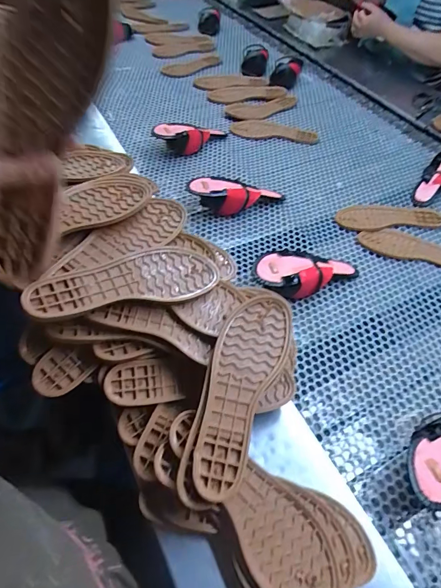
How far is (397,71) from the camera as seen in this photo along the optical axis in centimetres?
121.4

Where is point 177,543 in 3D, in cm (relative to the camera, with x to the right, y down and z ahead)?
(-5.1, 29.9, 43.6)

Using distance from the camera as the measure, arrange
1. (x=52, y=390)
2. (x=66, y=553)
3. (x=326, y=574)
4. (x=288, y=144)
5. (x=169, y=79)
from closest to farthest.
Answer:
(x=66, y=553) < (x=326, y=574) < (x=52, y=390) < (x=288, y=144) < (x=169, y=79)

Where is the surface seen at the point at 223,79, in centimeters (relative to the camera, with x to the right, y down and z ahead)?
(1.0, -70.3, 119.4)

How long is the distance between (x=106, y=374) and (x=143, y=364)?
1.99 inches

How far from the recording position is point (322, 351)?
62.0cm

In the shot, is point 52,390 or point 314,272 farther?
point 314,272

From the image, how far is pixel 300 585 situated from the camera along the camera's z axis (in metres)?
0.384

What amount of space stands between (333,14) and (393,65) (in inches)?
11.15

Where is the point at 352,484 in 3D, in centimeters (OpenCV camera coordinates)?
(18.1, 26.0, 49.8)

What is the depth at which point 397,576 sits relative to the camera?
1.399ft

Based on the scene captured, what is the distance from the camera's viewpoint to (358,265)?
0.739 metres

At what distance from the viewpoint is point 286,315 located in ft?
1.604

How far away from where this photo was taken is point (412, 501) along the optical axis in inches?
19.02

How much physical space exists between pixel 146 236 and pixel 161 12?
138.4 centimetres

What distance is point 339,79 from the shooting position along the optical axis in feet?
4.004

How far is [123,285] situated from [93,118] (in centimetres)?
72.7

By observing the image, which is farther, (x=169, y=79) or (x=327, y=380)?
(x=169, y=79)

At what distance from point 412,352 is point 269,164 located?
1.977 ft

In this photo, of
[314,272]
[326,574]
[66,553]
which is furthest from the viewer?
[314,272]

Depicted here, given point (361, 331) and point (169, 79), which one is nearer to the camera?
point (361, 331)

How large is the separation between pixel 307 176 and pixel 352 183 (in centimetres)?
11.3

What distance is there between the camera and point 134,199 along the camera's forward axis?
53.8 centimetres
